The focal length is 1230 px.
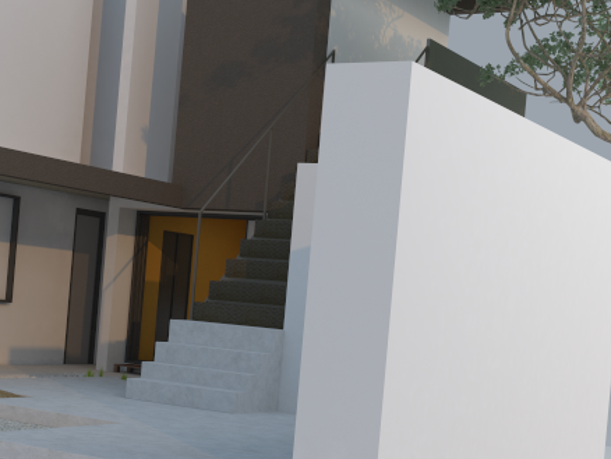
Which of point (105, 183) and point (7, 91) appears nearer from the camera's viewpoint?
point (105, 183)

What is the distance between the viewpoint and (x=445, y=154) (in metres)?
6.70

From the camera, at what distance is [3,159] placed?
11.7 m

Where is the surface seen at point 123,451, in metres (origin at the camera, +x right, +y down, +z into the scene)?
(-1.11, 1.35, 7.37)

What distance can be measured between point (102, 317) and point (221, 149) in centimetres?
272

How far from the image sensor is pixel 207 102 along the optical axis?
14.3 meters

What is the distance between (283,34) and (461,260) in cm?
740

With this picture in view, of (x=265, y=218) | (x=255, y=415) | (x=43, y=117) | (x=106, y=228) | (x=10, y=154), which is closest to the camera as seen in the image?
(x=255, y=415)

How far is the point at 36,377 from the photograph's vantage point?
1319cm

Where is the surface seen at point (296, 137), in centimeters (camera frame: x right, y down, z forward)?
(-10, -101, 1370)

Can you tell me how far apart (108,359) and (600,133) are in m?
6.61

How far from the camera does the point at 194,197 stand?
14.3m

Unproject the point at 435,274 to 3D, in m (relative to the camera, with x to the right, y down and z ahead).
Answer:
(0.70, 0.24, 6.67)

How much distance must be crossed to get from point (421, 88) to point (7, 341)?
9.52m

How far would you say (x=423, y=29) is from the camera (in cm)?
1621

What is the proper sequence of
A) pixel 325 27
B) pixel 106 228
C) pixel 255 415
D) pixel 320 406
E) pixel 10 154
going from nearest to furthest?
pixel 320 406, pixel 255 415, pixel 10 154, pixel 325 27, pixel 106 228

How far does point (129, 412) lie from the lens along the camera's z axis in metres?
9.74

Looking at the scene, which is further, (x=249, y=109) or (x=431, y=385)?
(x=249, y=109)

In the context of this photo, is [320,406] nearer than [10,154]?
Yes

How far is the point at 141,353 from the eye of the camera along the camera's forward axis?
15.7m

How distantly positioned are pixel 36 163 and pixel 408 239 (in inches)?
263

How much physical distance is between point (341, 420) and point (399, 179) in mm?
1260

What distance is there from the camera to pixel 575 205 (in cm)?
876
